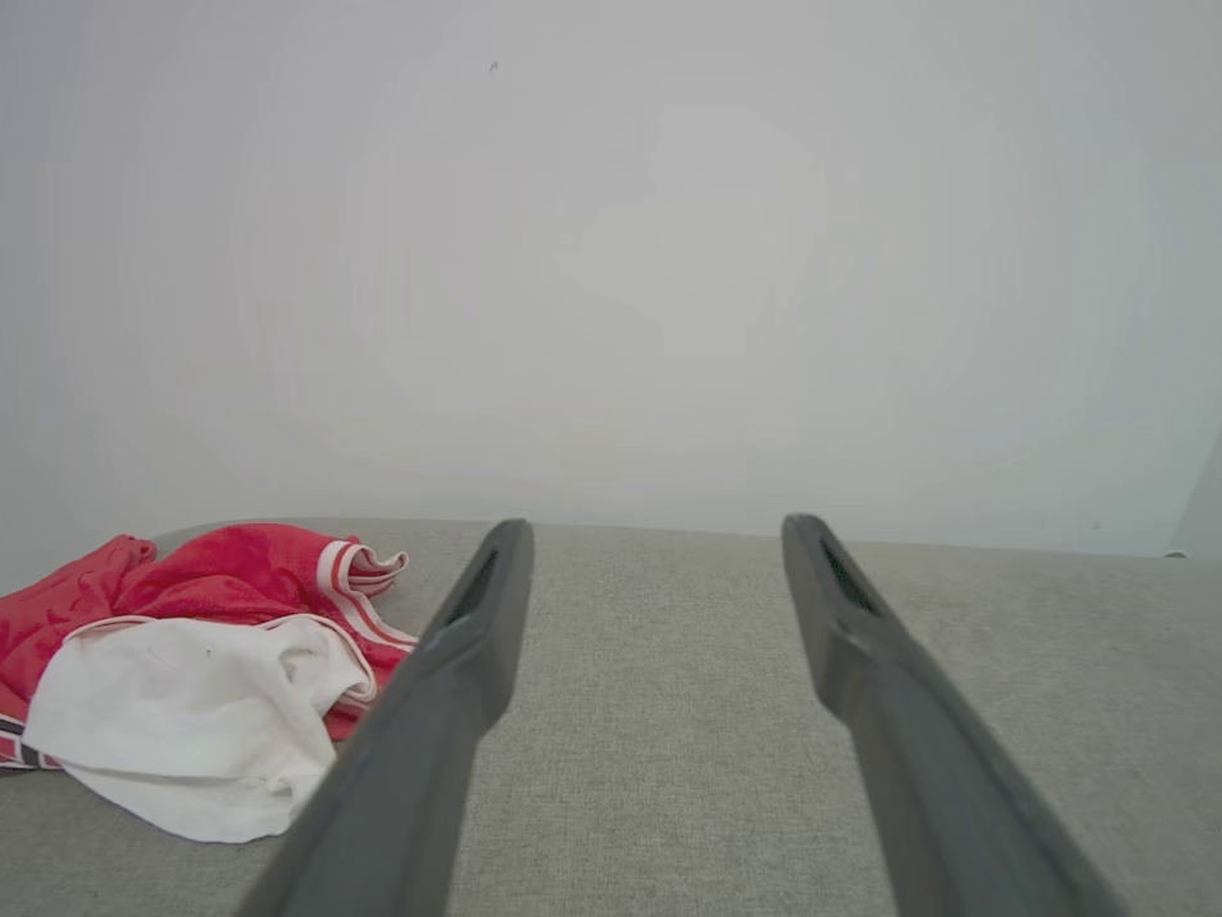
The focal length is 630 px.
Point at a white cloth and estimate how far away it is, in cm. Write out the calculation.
Position in the image: (181, 702)
Edges: (129, 810), (244, 626)
Apparent size = √((244 − 129)² + (810 − 626)²) = 217 px
Real size ≈ 7.8 cm
Distance = focal length × real size ÷ apparent size = 630 × 7.8 ÷ 217 = 22.6 cm
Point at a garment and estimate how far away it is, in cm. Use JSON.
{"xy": [253, 575], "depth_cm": 32.5}
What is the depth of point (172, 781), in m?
0.23
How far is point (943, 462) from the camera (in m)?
0.66
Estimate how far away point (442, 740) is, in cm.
7.0
